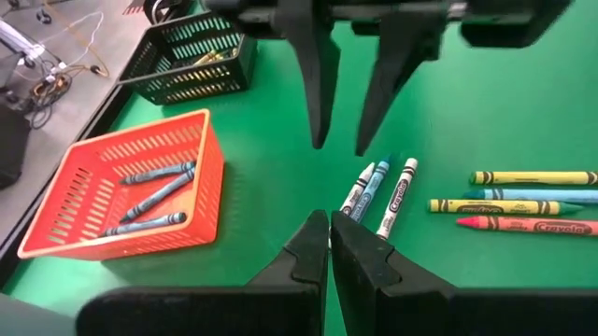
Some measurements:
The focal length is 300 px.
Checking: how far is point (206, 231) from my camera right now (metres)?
It's 0.24 m away.

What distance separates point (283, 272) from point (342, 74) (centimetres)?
29 cm or so.

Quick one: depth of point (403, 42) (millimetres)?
It's about 152 mm away.

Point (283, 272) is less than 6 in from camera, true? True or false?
True.

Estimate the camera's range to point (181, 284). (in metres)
Point (181, 284) sits about 0.24 m away.

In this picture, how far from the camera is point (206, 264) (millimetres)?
The camera is 247 mm from point (206, 264).

